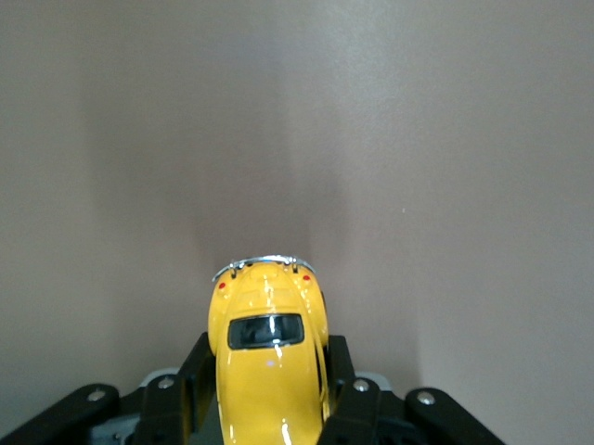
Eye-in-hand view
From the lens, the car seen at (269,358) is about 12 cm away.
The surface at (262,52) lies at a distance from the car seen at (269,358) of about 16 cm.
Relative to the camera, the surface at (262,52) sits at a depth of 20 cm.
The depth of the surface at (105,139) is 20 cm.
